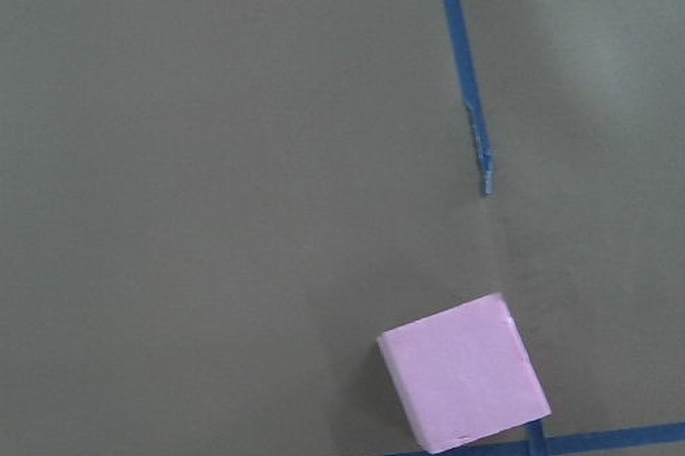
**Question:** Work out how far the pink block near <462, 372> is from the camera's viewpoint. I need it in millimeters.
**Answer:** About 319 millimeters.

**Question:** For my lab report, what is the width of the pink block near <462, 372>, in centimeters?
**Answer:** The pink block near <462, 372>: about 6.3 centimeters.

